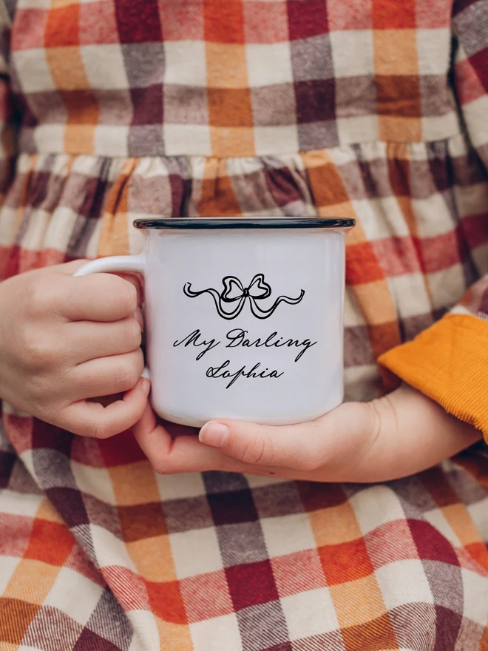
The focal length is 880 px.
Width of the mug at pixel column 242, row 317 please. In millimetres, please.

95 mm

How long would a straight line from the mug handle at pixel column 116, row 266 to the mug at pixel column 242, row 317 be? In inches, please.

2.5 in

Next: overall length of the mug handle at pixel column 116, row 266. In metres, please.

0.053 m

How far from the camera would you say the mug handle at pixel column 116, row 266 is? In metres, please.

0.370 m

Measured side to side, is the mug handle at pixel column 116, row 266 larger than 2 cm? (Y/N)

Y

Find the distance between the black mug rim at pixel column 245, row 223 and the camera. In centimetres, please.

33.2 cm

